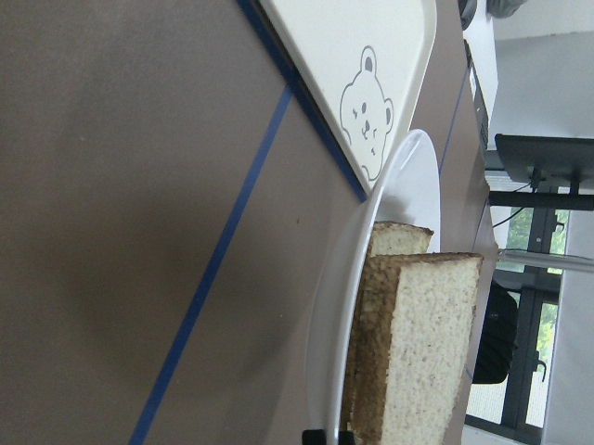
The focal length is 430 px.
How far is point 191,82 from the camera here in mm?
224

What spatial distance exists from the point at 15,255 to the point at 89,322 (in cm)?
4.4

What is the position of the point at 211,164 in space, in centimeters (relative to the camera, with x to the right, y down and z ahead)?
(-4.8, -3.4, 24.2)

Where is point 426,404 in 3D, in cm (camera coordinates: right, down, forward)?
(6.0, 8.4, 20.0)

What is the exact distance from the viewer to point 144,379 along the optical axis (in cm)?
21.8

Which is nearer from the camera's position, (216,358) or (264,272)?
(216,358)

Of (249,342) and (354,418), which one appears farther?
(249,342)

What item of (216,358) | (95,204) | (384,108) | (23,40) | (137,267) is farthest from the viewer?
(384,108)

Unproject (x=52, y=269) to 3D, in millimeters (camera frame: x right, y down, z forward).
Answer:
(-98, 18, 173)

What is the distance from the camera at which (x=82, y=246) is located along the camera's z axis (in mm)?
182

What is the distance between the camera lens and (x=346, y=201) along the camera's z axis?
0.399 meters

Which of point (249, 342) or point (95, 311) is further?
point (249, 342)

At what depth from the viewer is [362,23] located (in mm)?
378

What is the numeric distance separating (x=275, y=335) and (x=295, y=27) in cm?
21.8

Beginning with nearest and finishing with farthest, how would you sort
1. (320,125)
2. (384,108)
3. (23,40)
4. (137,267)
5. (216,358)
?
(23,40), (137,267), (216,358), (320,125), (384,108)

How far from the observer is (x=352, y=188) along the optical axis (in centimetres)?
40.6

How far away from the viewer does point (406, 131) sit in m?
0.477

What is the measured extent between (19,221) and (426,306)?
166mm

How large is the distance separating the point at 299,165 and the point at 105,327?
0.586 feet

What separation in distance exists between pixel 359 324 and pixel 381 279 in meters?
0.021

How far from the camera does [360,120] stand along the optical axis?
397 mm

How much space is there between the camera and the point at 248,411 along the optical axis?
30.0 cm

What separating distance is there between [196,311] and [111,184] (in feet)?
0.290
